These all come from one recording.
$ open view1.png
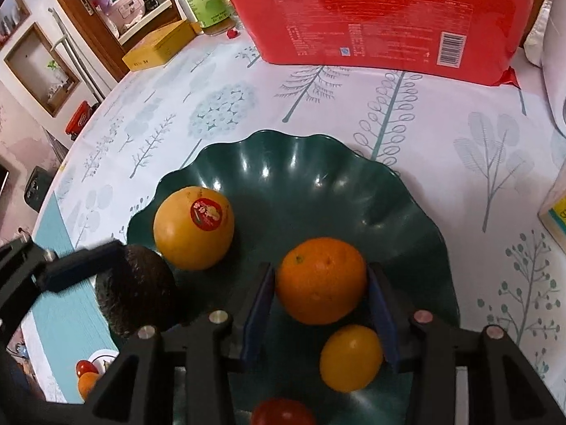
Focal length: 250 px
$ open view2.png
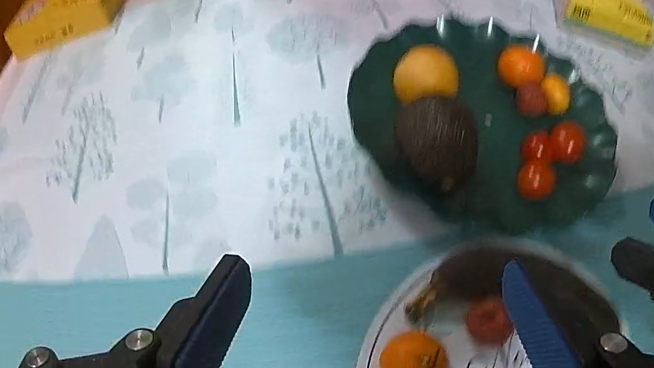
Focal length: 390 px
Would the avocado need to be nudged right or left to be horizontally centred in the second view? Left.
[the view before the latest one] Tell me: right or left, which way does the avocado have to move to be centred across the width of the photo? Right.
